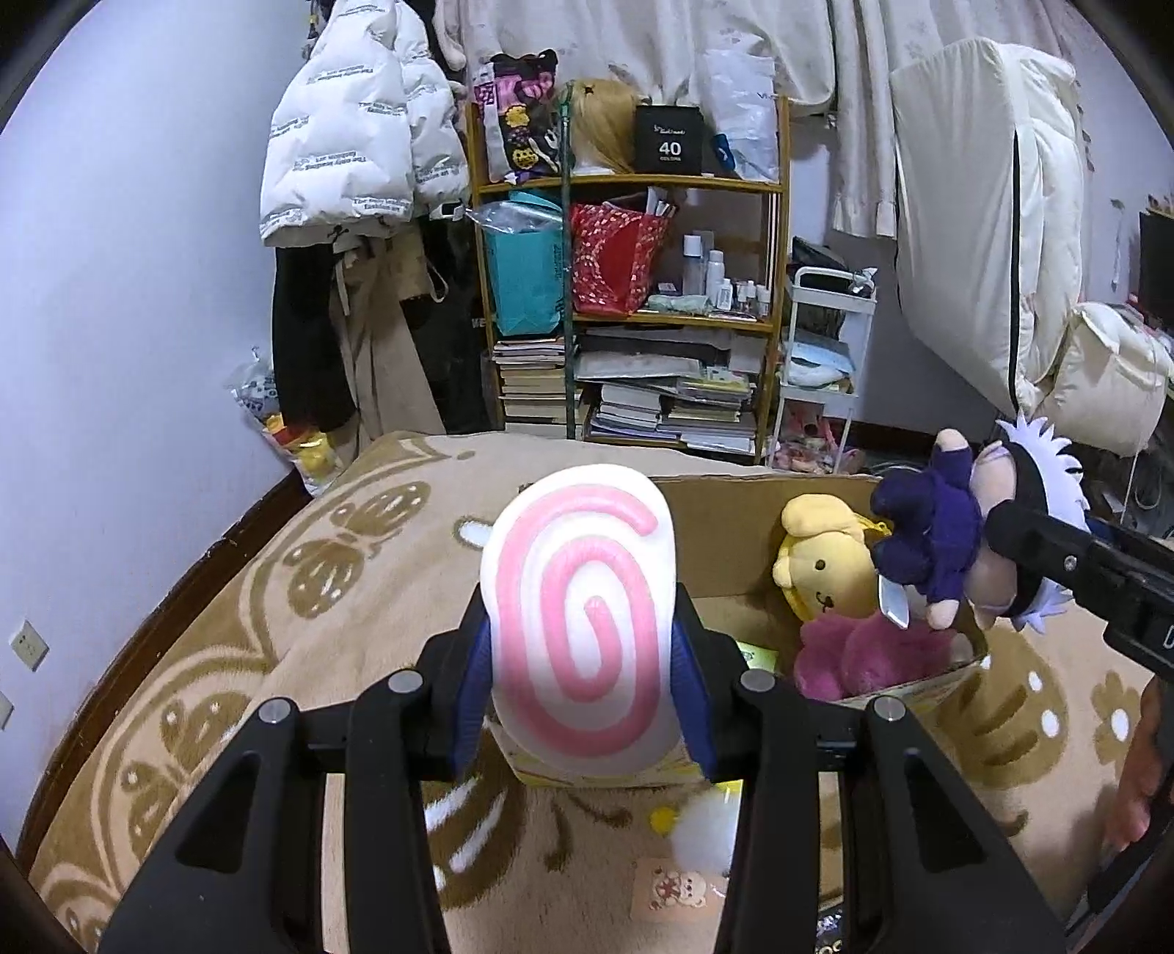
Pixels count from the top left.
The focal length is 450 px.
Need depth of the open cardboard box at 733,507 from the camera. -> approx. 10.5 inches
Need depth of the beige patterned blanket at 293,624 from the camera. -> approx. 12.5 inches
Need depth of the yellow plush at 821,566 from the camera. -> approx. 9.6 inches
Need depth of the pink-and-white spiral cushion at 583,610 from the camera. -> approx. 4.0 inches
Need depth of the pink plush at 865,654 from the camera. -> approx. 7.4 inches
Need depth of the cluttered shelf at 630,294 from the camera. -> approx. 37.4 inches
